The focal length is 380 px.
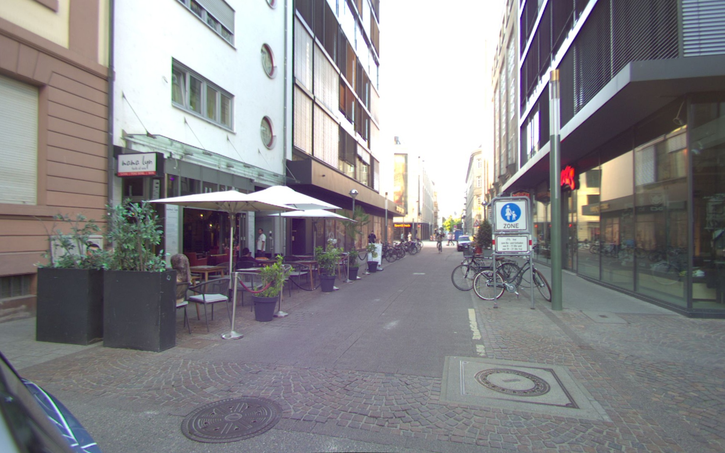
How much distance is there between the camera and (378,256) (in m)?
16.7

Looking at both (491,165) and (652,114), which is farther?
(491,165)

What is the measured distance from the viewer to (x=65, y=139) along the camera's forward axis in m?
7.21

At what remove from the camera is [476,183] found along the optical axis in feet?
256

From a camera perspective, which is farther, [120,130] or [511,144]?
[511,144]

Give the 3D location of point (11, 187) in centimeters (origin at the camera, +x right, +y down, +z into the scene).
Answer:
(-598, -63, 652)

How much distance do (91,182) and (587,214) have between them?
43.0 feet

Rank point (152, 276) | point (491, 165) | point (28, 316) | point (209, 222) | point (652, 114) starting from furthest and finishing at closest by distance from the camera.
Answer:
1. point (491, 165)
2. point (209, 222)
3. point (652, 114)
4. point (28, 316)
5. point (152, 276)

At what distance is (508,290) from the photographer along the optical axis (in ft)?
28.0

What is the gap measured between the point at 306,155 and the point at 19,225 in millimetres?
13235

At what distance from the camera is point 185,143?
898 cm

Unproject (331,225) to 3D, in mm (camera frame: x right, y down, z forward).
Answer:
(-1516, 26, 22551)

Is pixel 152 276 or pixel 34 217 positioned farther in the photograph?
pixel 34 217

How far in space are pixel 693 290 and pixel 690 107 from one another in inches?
121

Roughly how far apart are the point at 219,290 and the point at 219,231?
192 inches

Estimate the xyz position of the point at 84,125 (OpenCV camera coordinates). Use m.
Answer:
(-5.47, -1.95, 7.55)

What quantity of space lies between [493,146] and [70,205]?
1506 inches

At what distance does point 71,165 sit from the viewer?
286 inches

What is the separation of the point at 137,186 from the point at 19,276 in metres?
5.42

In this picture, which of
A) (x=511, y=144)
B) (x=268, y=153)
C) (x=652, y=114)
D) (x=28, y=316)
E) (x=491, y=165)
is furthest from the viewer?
(x=491, y=165)

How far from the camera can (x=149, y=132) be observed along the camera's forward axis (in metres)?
8.41

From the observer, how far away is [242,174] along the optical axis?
13265mm

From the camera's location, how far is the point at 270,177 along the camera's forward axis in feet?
50.0
